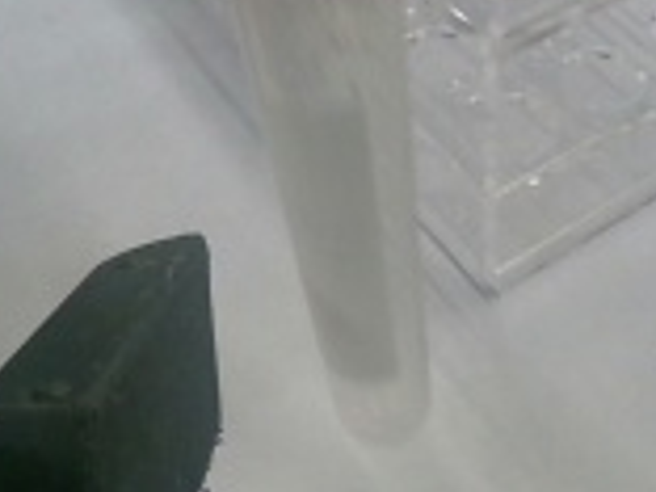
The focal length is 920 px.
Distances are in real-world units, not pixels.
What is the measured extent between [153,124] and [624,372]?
0.446ft

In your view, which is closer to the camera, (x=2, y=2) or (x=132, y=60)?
(x=132, y=60)

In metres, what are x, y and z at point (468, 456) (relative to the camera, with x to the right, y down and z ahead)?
(0.028, 0.042, 0.179)

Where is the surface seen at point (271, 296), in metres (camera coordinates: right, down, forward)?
(-0.012, 0.012, 0.209)

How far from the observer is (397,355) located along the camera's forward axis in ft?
0.561

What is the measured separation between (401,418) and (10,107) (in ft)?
0.469

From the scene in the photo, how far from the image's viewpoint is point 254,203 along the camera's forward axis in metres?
0.226

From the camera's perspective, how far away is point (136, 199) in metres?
0.231

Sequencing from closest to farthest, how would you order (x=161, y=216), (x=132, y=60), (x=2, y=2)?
(x=161, y=216) → (x=132, y=60) → (x=2, y=2)

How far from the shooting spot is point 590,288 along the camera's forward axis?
0.198 m

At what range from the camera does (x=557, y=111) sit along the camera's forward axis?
0.647ft

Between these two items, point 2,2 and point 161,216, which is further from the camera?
point 2,2

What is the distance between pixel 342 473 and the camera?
0.593ft

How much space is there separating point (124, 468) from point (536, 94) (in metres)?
0.147

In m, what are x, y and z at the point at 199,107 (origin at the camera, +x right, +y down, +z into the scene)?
(-0.033, -0.036, 0.248)

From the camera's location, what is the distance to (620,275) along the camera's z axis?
19.9 centimetres

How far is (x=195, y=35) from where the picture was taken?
26.5 cm

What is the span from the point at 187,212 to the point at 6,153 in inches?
2.15

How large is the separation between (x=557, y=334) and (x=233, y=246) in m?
0.078

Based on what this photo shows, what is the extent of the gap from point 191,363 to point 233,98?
0.163 meters

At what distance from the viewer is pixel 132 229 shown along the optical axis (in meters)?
0.226

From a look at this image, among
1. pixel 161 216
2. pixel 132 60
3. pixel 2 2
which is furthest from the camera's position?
pixel 2 2
